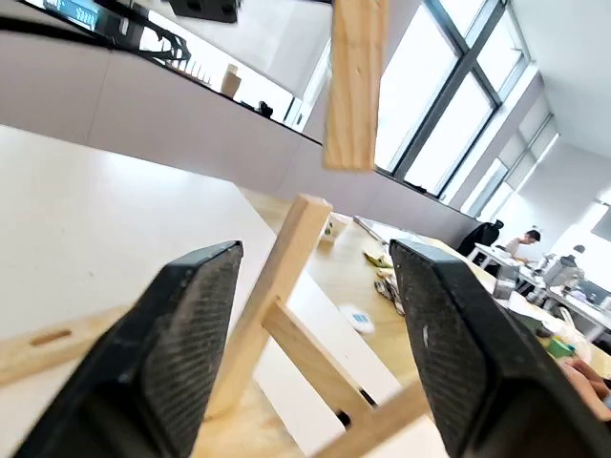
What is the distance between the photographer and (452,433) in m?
0.067

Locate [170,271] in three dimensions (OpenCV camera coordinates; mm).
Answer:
(-35, 8, 70)

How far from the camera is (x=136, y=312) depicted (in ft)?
0.199

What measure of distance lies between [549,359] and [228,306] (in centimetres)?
8.2

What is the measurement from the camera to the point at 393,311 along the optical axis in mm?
728

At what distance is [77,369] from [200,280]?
1.07 inches

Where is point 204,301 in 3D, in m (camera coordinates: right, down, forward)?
(-0.028, 0.016, 0.074)

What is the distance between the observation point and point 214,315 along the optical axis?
3.14 inches

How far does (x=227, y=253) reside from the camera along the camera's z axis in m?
0.088

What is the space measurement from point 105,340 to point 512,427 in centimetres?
8.1

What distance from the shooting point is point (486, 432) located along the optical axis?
0.197 feet

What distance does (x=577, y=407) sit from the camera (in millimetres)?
47

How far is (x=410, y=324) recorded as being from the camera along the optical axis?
86mm

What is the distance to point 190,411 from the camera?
6.9cm

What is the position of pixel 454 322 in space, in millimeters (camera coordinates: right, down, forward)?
(30, 18, 61)
